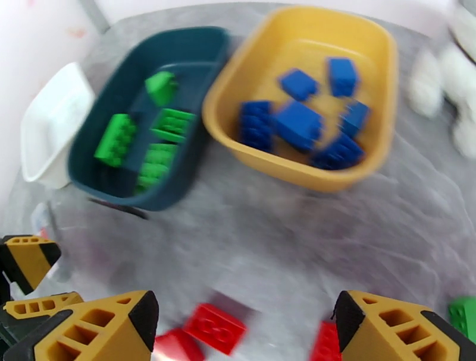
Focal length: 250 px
Must the end effector translate rightward to align with the blue bricks? Format: JSON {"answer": true}
Moving forward 90 mm along where it's aimed, does the hand stay short of the blue bricks? Format: JSON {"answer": true}
How far should the fingers shift up or down, in the wrist frame, to be in line with the blue bricks in millimetres? Format: JSON Positive means up. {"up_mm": 27}
